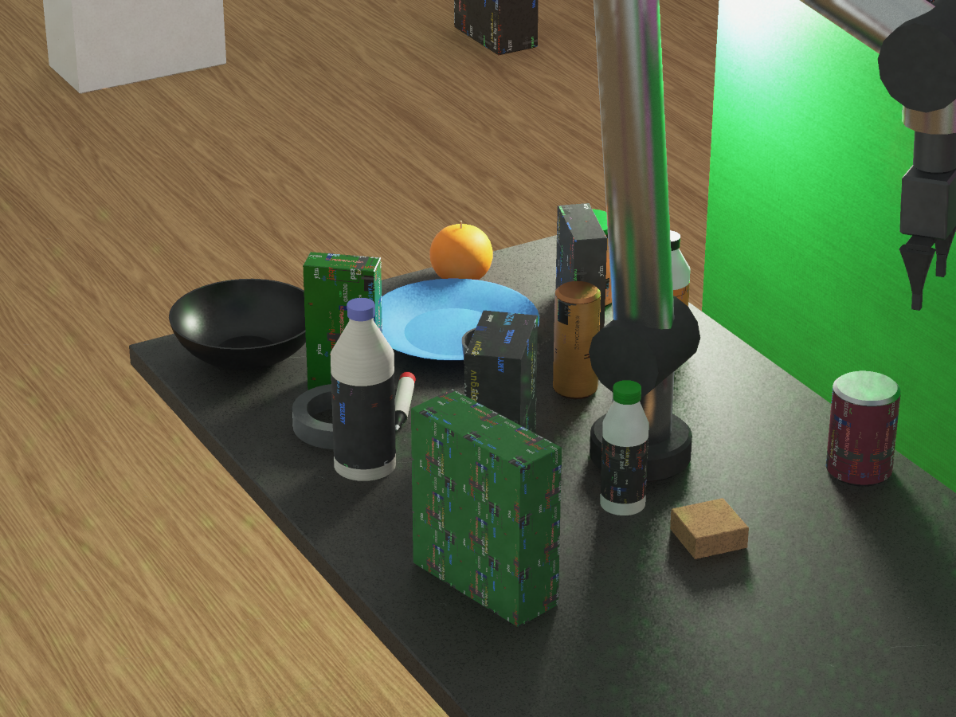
Find the real distance, not the image one, between the marker @ x=403, y=398 and the can @ x=575, y=338.
[A] 21 centimeters [B] 10 centimeters
A
The can @ x=575, y=338 or the point at x=526, y=187, which one's closer?
[A] the point at x=526, y=187 [B] the can @ x=575, y=338
B
which one is more distant the bowl @ x=240, y=323 or the point at x=303, y=61
[A] the point at x=303, y=61 [B] the bowl @ x=240, y=323
A
Please report the distance between the lens and the marker @ x=403, y=398.
[A] 545 centimeters [B] 268 centimeters
B
Is the point at x=472, y=346 further away from the camera than the point at x=929, y=408?
[A] Yes [B] No
B
